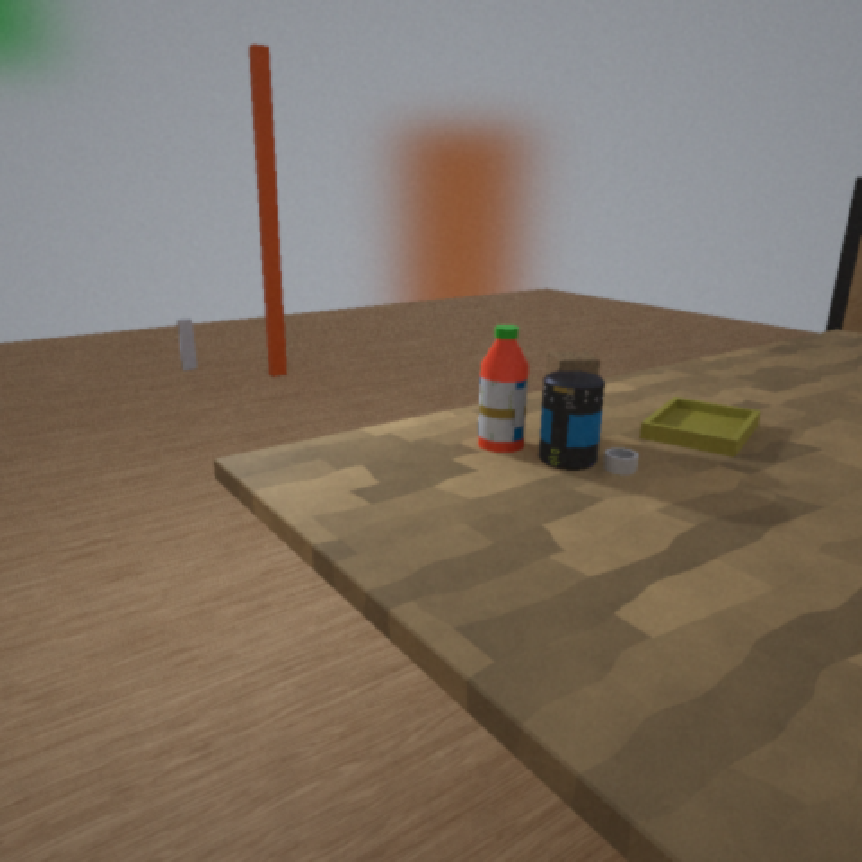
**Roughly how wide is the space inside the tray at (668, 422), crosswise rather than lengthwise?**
11 centimeters

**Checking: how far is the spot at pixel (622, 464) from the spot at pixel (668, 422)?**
21 centimeters

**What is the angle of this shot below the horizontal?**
19 deg

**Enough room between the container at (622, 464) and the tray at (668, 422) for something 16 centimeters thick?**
No

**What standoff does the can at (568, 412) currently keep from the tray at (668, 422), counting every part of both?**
11 centimeters

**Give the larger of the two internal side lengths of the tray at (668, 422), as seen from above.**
14 centimeters

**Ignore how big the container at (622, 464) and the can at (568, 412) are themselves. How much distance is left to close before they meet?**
1 centimeter

